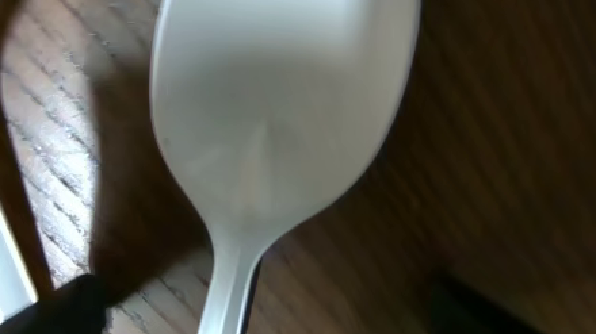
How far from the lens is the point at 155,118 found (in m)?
0.07

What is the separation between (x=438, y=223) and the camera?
0.09m

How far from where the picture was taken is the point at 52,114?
7.5cm

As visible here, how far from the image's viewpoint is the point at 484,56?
7.6 cm

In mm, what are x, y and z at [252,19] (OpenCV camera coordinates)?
(-7, -22, 64)

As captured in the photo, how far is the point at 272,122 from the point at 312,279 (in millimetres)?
38

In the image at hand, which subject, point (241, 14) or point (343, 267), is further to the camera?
point (343, 267)

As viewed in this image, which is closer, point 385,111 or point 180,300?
point 385,111

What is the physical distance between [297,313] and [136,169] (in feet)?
0.16

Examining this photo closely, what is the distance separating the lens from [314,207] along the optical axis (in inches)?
3.28

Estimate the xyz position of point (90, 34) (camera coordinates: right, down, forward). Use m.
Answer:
(-0.035, -0.022, 0.070)

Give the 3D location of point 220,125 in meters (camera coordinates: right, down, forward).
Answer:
(-0.014, -0.007, 0.075)

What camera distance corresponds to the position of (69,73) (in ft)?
0.24

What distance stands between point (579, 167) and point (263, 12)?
66 mm

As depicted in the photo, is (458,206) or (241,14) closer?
(241,14)

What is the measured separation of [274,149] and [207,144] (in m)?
0.01

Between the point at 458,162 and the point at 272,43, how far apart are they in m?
0.04

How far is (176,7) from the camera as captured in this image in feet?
0.21

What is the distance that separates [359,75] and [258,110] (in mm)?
17

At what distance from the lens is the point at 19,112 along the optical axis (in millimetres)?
75

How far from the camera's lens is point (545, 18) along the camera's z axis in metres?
0.07
